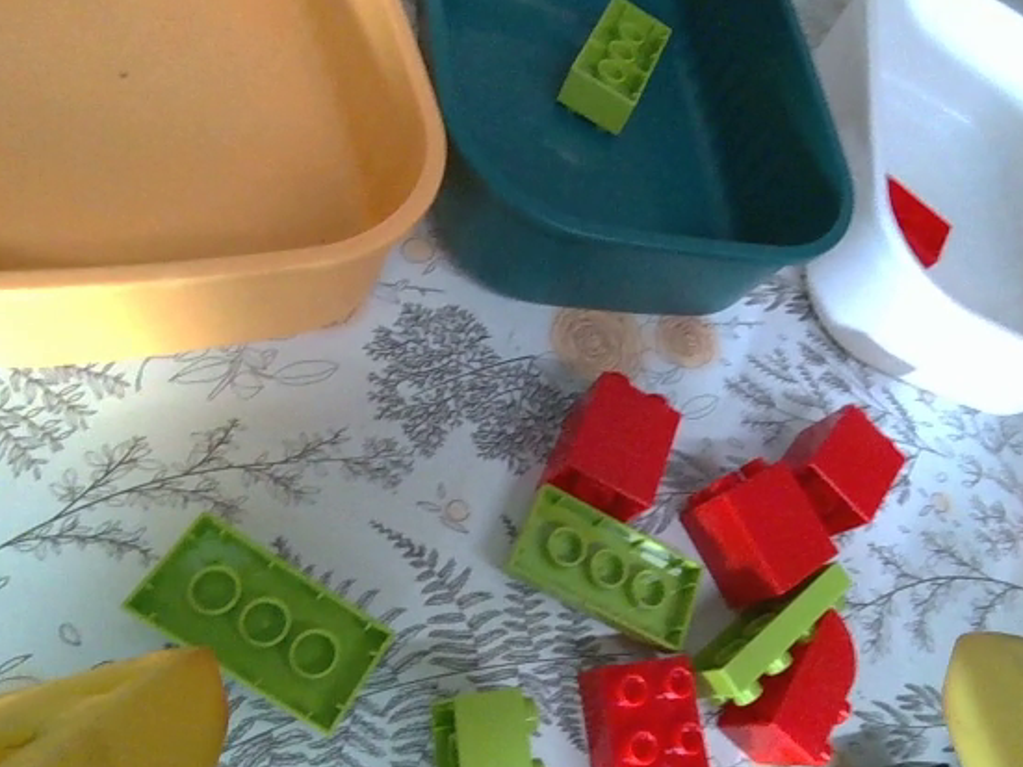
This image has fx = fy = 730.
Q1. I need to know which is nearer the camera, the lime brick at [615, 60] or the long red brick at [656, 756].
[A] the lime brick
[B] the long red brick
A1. B

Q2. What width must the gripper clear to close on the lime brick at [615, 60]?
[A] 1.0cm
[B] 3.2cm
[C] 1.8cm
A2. B

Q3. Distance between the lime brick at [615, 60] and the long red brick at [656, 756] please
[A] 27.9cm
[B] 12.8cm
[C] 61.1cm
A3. A

